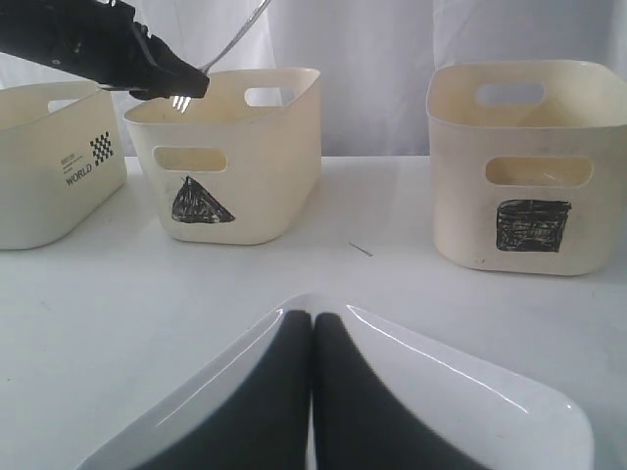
the depth at the white plate @ (470, 393)?
1. 53.9 cm 2. 34.3 cm 3. 84.7 cm
2
From the camera's point of view, how much farther is the surface at (497, 18) than the surface at (156, 351)?
1. 53.3 cm 2. 25.3 cm 3. 12.0 cm 4. 5.7 cm
2
Depth estimate for the surface at (34, 406), please.
1. 21.3 cm 2. 37.5 cm
2
Depth of the surface at (351, 189) minus depth of the surface at (26, 265)?
1. 4.2 cm 2. 9.2 cm
2
Please tell me the depth of the surface at (222, 392) as seen from the camera.
1. 10.5 cm 2. 19.4 cm 3. 5.7 cm 4. 35.8 cm
4
Along the viewing direction, how far away is the surface at (118, 206)?
1. 130.9 cm 2. 69.4 cm 3. 246.9 cm 4. 465.9 cm
2
Estimate how far the surface at (118, 206) lies from the white plate @ (470, 393) in the physical scene.
1. 103.3 cm 2. 54.2 cm 3. 28.4 cm
2
What is the Euclidean distance between the surface at (34, 406) and the surface at (497, 18)?
1. 38.5 cm 2. 124.8 cm 3. 69.3 cm
3
